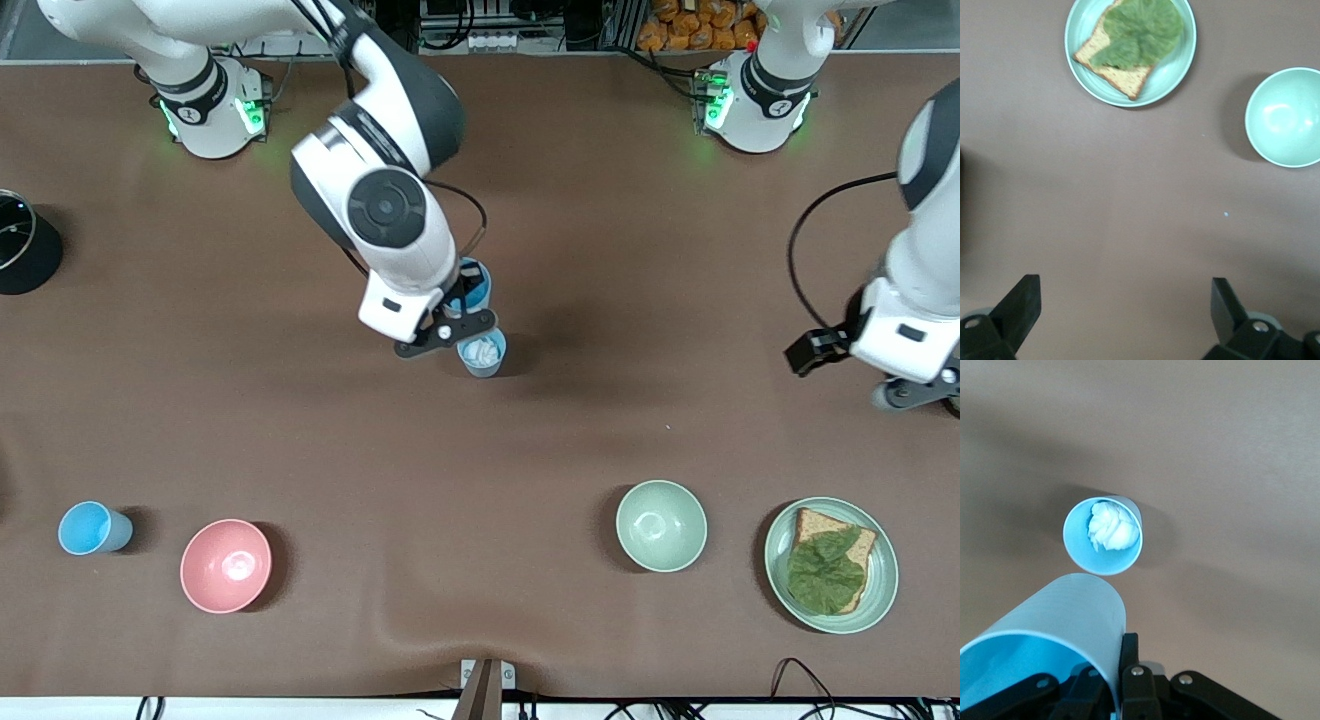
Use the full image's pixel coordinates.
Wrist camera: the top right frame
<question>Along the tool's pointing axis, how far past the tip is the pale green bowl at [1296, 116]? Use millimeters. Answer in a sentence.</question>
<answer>For the fingertips to be even with the pale green bowl at [1296, 116], the arm must advance 285 millimeters.</answer>
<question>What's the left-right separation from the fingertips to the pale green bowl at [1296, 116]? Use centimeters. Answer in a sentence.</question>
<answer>The horizontal offset in the image from the tool tip to the pale green bowl at [1296, 116] is 23.9 centimeters to the right.</answer>
